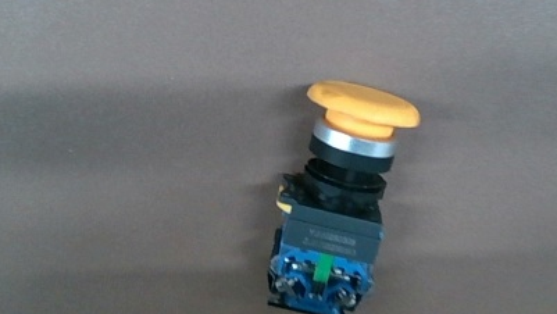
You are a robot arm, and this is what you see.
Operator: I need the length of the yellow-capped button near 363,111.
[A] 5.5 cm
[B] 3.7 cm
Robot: [B]
